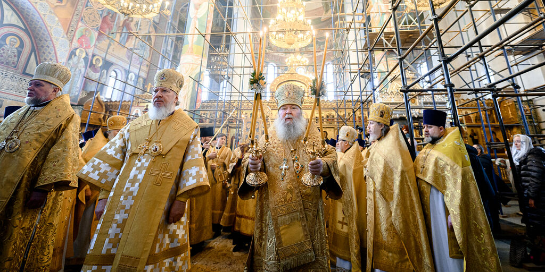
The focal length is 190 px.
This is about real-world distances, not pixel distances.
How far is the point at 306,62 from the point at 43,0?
1517 cm

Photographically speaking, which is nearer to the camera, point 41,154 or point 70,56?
point 41,154

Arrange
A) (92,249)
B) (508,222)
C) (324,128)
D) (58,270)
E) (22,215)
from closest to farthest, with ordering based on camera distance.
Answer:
(92,249) → (22,215) → (58,270) → (508,222) → (324,128)

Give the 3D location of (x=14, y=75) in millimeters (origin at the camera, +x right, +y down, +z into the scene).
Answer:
(-13172, -3107, 9820)

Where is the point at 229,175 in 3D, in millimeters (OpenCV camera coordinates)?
(-481, 440, 2137)

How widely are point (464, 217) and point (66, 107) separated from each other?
451cm

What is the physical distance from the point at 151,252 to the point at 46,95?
89.6 inches

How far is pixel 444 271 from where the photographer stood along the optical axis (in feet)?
6.88

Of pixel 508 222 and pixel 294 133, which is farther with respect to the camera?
pixel 508 222

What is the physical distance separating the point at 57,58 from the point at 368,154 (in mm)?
15766

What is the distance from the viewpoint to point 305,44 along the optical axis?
10.3 m

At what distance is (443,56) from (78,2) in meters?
17.6

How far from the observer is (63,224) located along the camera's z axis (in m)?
2.44

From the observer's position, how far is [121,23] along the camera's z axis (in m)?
15.3

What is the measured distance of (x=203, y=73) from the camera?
36.1 ft

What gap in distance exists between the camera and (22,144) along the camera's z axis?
75.8 inches

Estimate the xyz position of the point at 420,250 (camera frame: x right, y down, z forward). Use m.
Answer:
(1.64, 1.27, 2.14)

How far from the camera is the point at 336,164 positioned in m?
1.93

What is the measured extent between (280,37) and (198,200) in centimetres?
919

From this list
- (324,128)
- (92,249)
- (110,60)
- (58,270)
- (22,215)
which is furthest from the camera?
(110,60)

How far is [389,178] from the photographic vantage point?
2.37 m

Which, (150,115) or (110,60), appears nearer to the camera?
(150,115)

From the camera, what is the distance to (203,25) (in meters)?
10.5
